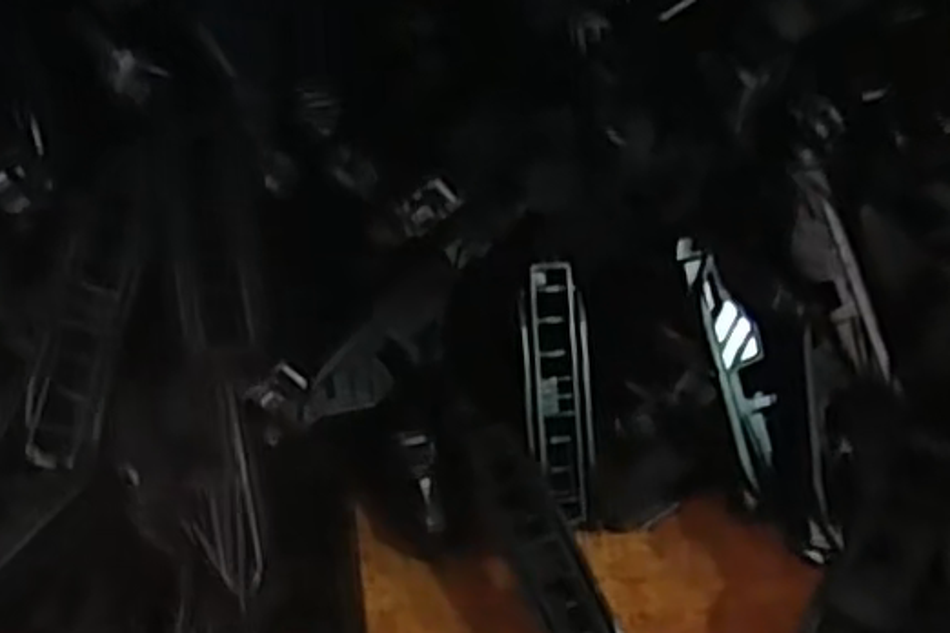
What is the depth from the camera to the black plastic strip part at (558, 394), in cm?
31.9
